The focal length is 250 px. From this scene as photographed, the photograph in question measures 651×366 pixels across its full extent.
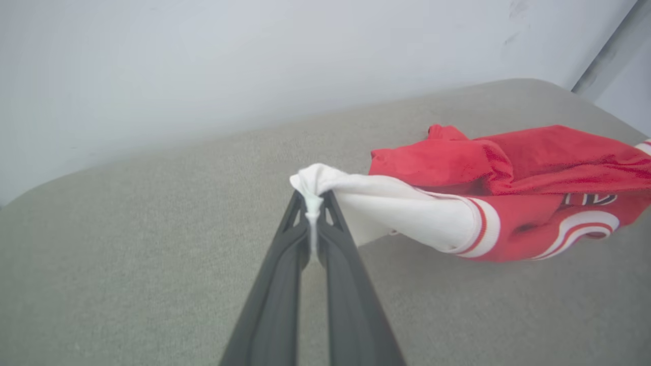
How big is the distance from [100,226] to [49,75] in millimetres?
338

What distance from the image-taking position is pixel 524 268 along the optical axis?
0.824 feet

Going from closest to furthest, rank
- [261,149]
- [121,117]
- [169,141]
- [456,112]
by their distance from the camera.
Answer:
[261,149], [456,112], [121,117], [169,141]

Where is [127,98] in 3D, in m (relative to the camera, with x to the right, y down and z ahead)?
(-0.388, -0.151, 0.477)

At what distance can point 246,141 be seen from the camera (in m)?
0.402

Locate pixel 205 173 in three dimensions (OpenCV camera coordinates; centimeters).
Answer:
(-16.9, -0.3, 35.2)

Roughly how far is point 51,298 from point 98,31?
410 mm

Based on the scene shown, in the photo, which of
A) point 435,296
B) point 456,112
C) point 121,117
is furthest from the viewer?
point 121,117

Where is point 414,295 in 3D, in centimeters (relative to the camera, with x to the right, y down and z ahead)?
(8.7, 11.6, 23.6)

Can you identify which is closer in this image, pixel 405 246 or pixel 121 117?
pixel 405 246

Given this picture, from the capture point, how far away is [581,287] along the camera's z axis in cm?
24.1

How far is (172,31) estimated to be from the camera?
42.5 centimetres

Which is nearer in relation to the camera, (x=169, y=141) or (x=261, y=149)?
(x=261, y=149)

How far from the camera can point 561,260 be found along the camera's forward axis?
0.257 meters

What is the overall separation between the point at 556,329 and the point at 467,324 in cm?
8.8

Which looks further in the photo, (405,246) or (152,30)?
(152,30)

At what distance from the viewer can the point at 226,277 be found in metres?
0.248

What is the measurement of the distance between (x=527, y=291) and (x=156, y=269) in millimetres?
380

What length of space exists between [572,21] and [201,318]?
1137mm

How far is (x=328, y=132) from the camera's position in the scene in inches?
16.00

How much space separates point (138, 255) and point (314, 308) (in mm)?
202

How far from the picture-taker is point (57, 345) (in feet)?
0.684

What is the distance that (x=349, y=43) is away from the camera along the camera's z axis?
53.9 centimetres
